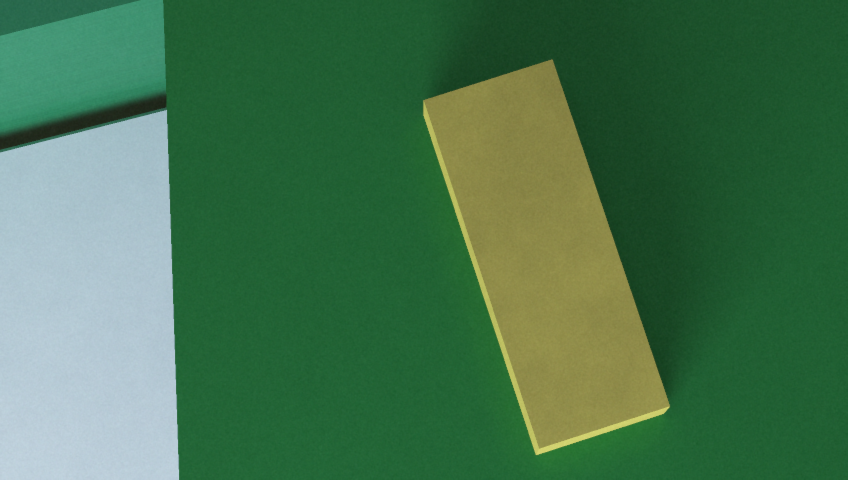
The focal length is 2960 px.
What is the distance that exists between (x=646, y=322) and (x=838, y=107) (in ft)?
0.385

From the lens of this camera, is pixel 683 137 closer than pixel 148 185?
Yes

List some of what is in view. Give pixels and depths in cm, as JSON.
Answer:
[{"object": "block", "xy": [544, 257], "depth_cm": 115.2}]

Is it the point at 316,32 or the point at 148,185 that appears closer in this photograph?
the point at 316,32

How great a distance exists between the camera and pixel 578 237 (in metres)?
1.153

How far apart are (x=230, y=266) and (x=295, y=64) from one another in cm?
8.6

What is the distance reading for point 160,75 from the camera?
1.654 m

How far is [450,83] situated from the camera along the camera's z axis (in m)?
1.192

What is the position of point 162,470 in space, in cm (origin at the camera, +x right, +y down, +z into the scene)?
(-14.6, 12.9, 165.5)

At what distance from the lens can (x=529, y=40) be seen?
3.922 ft

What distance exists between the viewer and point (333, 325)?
1.177 meters

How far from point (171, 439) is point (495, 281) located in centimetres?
54.3

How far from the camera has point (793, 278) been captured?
3.873 feet

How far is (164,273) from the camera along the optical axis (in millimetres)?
1673

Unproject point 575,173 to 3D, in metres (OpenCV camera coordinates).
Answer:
(0.059, -0.026, 1.157)

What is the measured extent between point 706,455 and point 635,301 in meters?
0.067

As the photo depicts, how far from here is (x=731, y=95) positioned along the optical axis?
1.192 m
